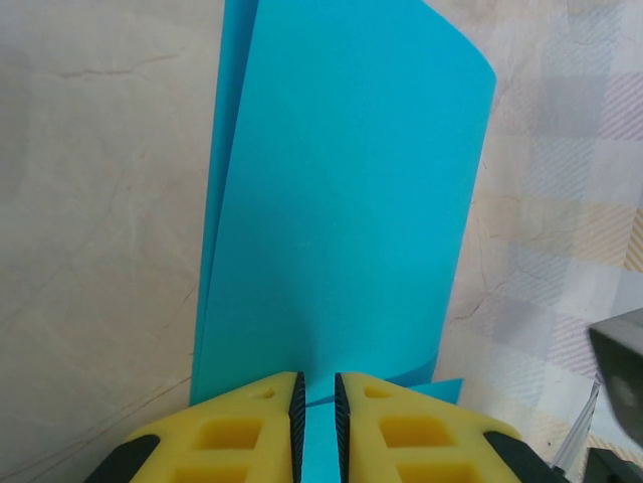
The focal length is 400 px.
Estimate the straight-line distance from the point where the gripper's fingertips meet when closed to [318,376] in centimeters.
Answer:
0.7

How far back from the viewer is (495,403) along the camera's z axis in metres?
0.22

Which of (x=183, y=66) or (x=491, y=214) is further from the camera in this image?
(x=491, y=214)

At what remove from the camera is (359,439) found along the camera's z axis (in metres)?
0.06

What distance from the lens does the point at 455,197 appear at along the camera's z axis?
131 millimetres

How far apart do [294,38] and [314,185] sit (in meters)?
0.03

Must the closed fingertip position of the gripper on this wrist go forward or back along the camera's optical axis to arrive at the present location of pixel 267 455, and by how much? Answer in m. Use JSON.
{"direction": "back", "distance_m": 0.036}

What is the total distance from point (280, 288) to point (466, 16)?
9.8cm

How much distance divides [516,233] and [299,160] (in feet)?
0.47

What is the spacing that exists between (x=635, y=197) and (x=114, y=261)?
551 millimetres

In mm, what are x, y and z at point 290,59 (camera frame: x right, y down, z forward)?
(-5, -35, 75)

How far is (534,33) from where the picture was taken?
15.4cm

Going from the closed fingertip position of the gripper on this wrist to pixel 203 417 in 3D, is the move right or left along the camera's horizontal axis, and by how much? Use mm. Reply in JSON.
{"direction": "left", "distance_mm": 20}

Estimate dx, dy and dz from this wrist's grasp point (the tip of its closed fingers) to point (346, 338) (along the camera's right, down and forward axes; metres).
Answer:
(0.007, -0.010, 0.012)

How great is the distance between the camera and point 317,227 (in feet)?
0.29

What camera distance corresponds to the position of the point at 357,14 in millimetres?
85

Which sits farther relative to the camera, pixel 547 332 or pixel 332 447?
pixel 547 332

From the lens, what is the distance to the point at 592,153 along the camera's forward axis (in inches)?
10.19

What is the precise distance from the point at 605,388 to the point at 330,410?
0.10 meters

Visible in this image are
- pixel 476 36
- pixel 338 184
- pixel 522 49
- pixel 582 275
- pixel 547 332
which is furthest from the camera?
pixel 582 275

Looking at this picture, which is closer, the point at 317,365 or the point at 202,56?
the point at 202,56

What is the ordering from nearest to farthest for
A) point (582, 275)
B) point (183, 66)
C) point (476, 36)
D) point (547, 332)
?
point (183, 66) → point (476, 36) → point (547, 332) → point (582, 275)

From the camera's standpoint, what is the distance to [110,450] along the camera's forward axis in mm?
66

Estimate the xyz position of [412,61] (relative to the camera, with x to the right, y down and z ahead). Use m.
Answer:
(0.025, -0.047, 0.101)

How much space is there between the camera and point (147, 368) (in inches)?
2.66

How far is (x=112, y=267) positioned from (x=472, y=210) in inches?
4.94

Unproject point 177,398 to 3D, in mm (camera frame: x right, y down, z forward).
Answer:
(-26, 29, 73)
